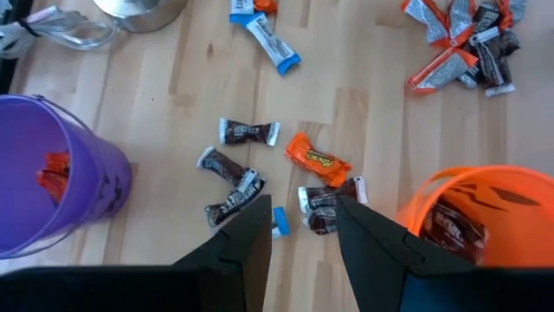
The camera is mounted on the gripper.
Query: Say the move that gets the fingers lined up with the orange-red cup near (472, 208).
1. 205 mm right / 103 mm down
2. 205 mm left / 103 mm down
3. 205 mm right / 103 mm up
4. 205 mm left / 103 mm up
Result: 1
Query: Is the purple cup near (52, 174) on the gripper's right or left side?
1. left
2. right
Result: 1
Query: Tool tip moves 290 mm along its heading. Still short of the orange-red cup near (472, 208) afterwards?
1. No
2. Yes
Result: 1
